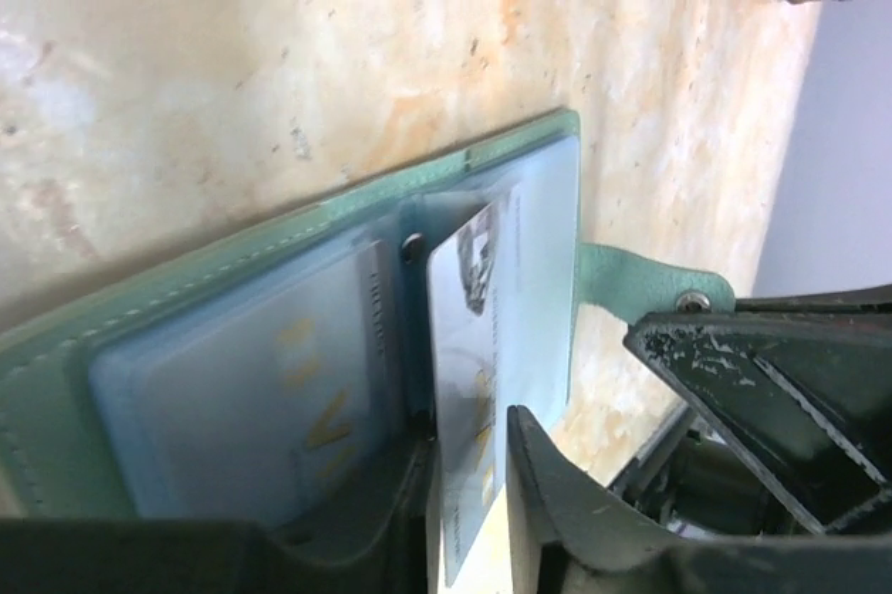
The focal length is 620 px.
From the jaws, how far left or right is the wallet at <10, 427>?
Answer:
left by 55 mm
